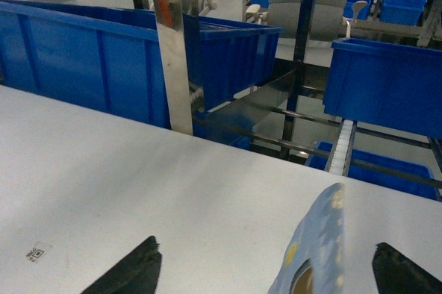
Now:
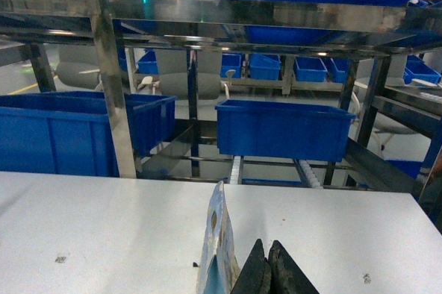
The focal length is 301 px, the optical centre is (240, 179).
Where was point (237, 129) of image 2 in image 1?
[358, 82]
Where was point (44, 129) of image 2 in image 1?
[91, 46]
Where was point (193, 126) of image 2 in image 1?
[296, 70]
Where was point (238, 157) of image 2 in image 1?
[349, 123]
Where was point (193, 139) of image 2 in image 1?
[292, 87]
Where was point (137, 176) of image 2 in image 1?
[195, 132]
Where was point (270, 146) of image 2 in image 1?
[403, 115]
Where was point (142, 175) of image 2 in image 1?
[204, 130]
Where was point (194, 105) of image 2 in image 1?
[302, 45]
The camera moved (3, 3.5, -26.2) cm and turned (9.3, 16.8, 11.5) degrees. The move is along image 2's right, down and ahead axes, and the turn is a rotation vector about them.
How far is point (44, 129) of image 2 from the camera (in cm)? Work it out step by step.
Same point in image 1: (91, 46)
Lens distortion: small
Corrected for the turn = (91, 46) rotated by (-9.3, -16.8, -11.5) degrees = (-53, 124)
Shift in x = -53 - 44 = -97 px
Pixels from centre = -53 - 240 = -293 px
Depth = (focal length × move right - pixels from centre × move ahead) / shift = (301 × 3 - (-293) × (-26.2)) / (-97) = (903 - 7676.6) / (-97) = -6773.6 / (-97) = 69.8 cm
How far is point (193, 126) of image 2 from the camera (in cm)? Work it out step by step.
Same point in image 1: (296, 70)
Lens distortion: small
Corrected for the turn = (296, 70) rotated by (-9.3, -16.8, -11.5) degrees = (190, 123)
Shift in x = 190 - 193 = -3 px, too small to triangulate
Depth by eye ≈ 132.8 cm
